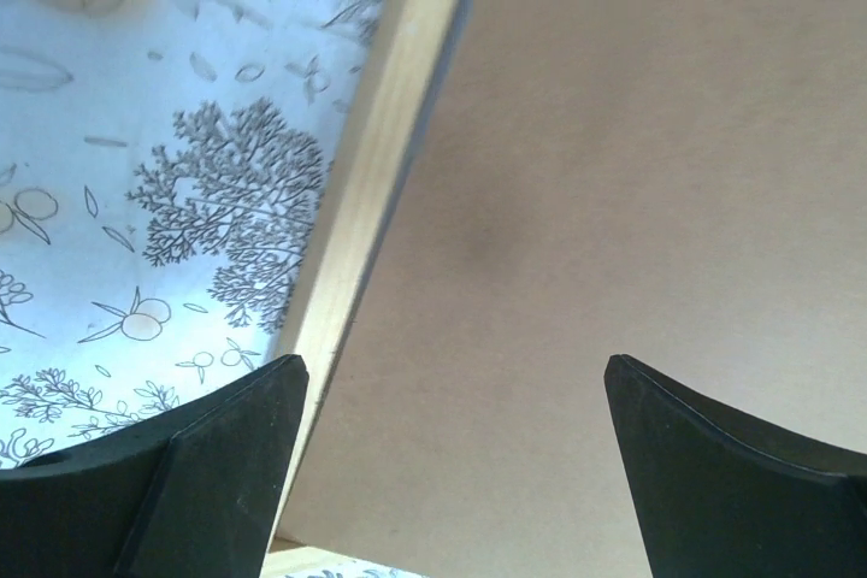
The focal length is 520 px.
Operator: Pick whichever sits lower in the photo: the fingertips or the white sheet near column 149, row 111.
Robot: The fingertips.
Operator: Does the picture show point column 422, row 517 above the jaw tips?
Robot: No.
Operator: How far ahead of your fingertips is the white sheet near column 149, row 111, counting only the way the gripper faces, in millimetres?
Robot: Approximately 44mm.
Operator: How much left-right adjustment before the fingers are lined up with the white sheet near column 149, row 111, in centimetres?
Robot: 8.2cm to the left.
